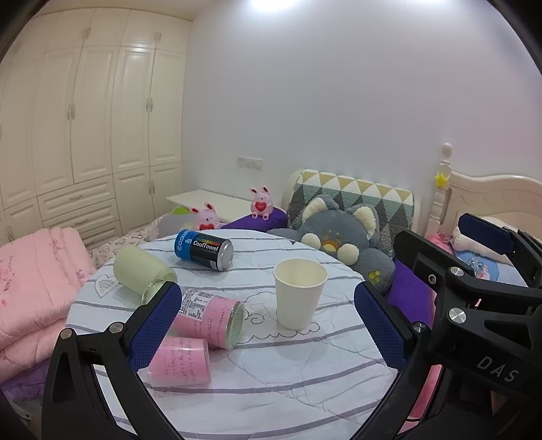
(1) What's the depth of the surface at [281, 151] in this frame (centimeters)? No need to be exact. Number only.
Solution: 136
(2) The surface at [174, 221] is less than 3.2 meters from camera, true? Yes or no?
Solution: yes
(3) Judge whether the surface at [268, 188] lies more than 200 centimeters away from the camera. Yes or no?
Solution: no
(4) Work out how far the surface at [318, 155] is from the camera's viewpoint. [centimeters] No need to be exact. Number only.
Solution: 121
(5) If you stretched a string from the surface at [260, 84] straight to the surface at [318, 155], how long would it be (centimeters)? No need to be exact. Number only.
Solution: 70
